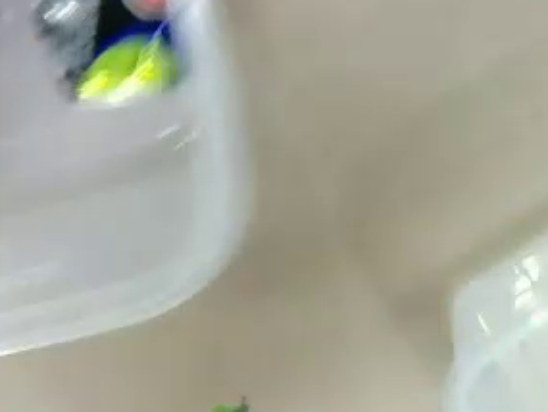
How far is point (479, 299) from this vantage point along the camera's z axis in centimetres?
36.6

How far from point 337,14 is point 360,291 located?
0.15m

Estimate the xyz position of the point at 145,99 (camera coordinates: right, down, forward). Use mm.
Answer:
(-68, -55, 358)

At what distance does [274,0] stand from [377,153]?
95 mm

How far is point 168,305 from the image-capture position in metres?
0.39

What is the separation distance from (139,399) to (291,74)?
216mm

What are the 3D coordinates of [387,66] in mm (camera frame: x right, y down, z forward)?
(56, -71, 345)

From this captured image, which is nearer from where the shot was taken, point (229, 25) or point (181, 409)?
point (229, 25)

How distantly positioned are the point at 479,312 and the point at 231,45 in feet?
0.62

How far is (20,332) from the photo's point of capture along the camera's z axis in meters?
0.41

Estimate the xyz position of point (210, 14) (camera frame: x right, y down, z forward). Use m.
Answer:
(-0.034, -0.096, 0.342)

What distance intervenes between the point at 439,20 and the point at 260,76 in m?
0.09

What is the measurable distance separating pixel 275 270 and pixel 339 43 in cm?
12.7

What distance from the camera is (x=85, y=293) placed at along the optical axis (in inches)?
15.53

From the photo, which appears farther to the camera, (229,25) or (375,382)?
(375,382)

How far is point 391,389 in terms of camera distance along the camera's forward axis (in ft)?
1.33

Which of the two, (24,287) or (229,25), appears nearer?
(229,25)

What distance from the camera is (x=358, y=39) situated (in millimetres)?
342

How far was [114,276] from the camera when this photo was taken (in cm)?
39.0

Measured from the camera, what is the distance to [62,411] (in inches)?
16.64

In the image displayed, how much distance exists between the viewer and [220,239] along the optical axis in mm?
380
